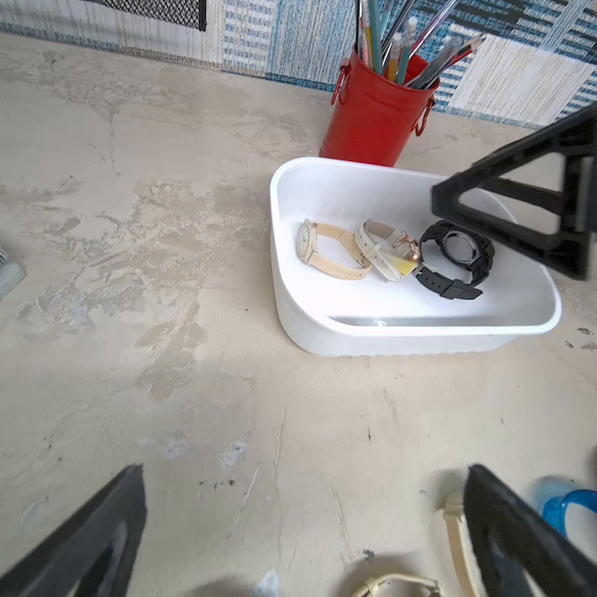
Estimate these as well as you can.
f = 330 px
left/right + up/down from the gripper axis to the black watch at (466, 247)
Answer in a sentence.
Move the gripper 6.5 inches right and 1.2 inches down.
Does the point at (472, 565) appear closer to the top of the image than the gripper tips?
No.
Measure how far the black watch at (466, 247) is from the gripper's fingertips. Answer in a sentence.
I estimate 12.2 inches.
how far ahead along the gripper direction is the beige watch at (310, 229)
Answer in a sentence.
That'd be 8.9 inches.
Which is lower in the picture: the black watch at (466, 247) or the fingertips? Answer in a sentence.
The fingertips are lower in the picture.
